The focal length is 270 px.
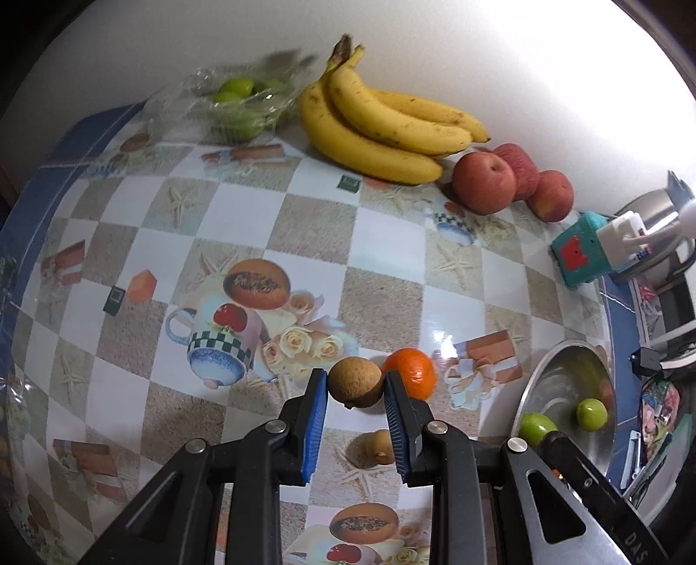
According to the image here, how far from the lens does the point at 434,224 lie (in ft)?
0.811

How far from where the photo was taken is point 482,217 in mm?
273

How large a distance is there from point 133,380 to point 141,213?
156 mm

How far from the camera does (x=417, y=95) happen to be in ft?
0.864

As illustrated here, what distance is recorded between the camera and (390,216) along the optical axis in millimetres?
238

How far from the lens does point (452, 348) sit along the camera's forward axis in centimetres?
21.0

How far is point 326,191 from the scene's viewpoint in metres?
0.233

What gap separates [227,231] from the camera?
0.202 metres

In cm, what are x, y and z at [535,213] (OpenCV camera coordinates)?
(26.9, -13.7, 30.9)

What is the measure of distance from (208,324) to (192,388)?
0.161 feet

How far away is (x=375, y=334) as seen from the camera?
20.1 cm

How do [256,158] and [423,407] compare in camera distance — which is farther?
[256,158]

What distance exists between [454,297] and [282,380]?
159mm

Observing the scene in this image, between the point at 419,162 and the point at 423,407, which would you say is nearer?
the point at 423,407

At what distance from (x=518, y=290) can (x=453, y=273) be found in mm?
88

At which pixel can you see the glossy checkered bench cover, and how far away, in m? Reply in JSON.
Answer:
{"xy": [440, 337], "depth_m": 0.211}

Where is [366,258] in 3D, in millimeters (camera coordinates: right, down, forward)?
(12, -39, 218)

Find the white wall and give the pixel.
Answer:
(544, 65)

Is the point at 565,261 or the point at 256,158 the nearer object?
the point at 256,158
